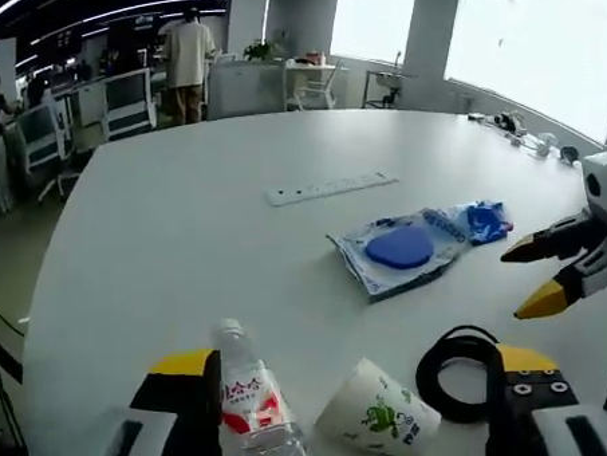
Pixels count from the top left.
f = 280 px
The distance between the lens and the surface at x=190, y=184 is 538 millimeters.
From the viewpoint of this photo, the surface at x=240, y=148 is 691 millimeters away.
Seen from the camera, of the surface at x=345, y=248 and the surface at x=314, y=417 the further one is the surface at x=345, y=248.
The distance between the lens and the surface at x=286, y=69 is 1451 millimeters.
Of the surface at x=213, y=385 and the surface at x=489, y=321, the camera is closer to the surface at x=213, y=385.
